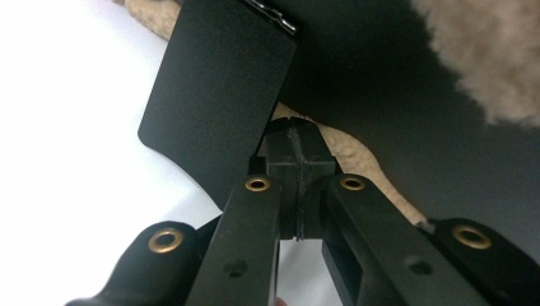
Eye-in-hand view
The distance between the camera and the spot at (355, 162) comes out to 0.149 m.
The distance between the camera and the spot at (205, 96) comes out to 0.130 m.
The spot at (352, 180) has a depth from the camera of 0.081 m.
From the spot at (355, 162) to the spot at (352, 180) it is 0.071 m.
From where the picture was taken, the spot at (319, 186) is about 0.088 m away.
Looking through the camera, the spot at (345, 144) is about 0.150 m away.
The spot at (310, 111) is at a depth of 0.163 m.
